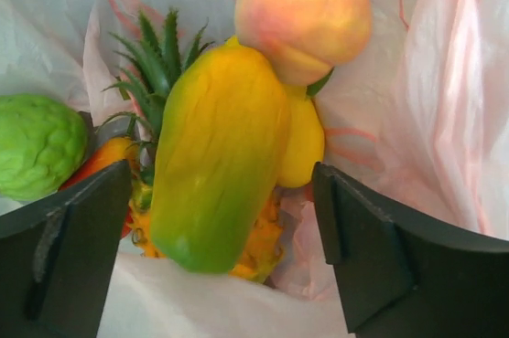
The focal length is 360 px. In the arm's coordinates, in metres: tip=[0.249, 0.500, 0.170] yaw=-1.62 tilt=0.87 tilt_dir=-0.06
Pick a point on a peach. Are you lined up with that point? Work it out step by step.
Peach: pixel (304, 14)
Where the gripper would land if lowered vertically: (222, 168)
Offset right in the image ≈ 0.038 m
Offset up in the image ≈ 0.074 m
Image right, in the arm's axes = (cos(yaw), sin(yaw)) = (cos(-1.62), sin(-1.62)) = (-0.049, -0.999)
Image up, in the arm's axes = (-sin(yaw), cos(yaw)) = (0.999, -0.049)
Move = offset right * image right + offset up * image up = 0.038 * (-0.049, -0.999) + 0.074 * (0.999, -0.049) = (0.072, -0.042) m
New position = tip + move = (0.249, 0.500) + (0.072, -0.042) = (0.321, 0.458) m
Length of the move = sqrt(0.072^2 + (-0.042)^2) = 0.083 m
Lined up (within 0.02 m)? 0.083 >= 0.02, so no
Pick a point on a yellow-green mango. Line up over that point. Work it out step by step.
Yellow-green mango: pixel (219, 119)
Where the gripper would land if lowered vertically: (222, 168)
Offset right in the image ≈ -0.002 m
Offset up in the image ≈ 0.022 m
Image right, in the arm's axes = (cos(yaw), sin(yaw)) = (cos(-1.62), sin(-1.62)) = (-0.049, -0.999)
Image up, in the arm's axes = (-sin(yaw), cos(yaw)) = (0.999, -0.049)
Move = offset right * image right + offset up * image up = -0.002 * (-0.049, -0.999) + 0.022 * (0.999, -0.049) = (0.022, 0.001) m
New position = tip + move = (0.249, 0.500) + (0.022, 0.001) = (0.271, 0.501) m
Length of the move = sqrt(0.022^2 + 0.001^2) = 0.022 m
Lined up before the move (within 0.02 m)? 0.022 >= 0.02, so no
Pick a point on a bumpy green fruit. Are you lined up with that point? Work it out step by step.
Bumpy green fruit: pixel (25, 144)
Where the gripper would land if lowered vertically: (222, 168)
Offset right in the image ≈ -0.122 m
Offset up in the image ≈ 0.006 m
Image right, in the arm's axes = (cos(yaw), sin(yaw)) = (cos(-1.62), sin(-1.62)) = (-0.049, -0.999)
Image up, in the arm's axes = (-sin(yaw), cos(yaw)) = (0.999, -0.049)
Move = offset right * image right + offset up * image up = -0.122 * (-0.049, -0.999) + 0.006 * (0.999, -0.049) = (0.012, 0.122) m
New position = tip + move = (0.249, 0.500) + (0.012, 0.122) = (0.261, 0.622) m
Length of the move = sqrt(0.012^2 + 0.122^2) = 0.123 m
Lined up (within 0.02 m)? 0.123 >= 0.02, so no
